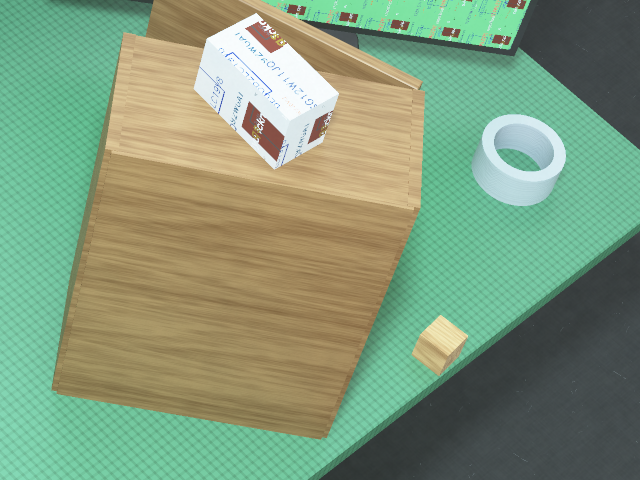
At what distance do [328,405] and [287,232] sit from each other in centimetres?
29.2

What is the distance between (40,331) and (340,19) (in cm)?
55.1

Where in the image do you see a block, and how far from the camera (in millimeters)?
(439,345), 2490 millimeters

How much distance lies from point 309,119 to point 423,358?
0.515m

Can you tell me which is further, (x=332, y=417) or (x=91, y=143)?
(x=91, y=143)

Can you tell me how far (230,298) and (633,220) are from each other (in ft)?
2.250

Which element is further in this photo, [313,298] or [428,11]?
[428,11]

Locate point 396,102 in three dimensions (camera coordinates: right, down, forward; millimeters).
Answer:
(76, -136, 2195)

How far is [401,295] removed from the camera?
257.4 centimetres

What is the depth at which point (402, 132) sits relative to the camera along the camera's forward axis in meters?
2.172

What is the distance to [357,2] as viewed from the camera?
8.709 feet

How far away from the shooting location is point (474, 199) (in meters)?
2.690

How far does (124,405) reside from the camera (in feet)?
7.863

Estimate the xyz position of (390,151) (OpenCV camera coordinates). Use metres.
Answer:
(0.068, -0.086, 2.153)

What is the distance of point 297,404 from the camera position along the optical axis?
237.6 centimetres

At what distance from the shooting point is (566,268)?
2.654 meters

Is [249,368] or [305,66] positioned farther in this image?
[249,368]

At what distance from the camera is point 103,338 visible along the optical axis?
7.558 ft
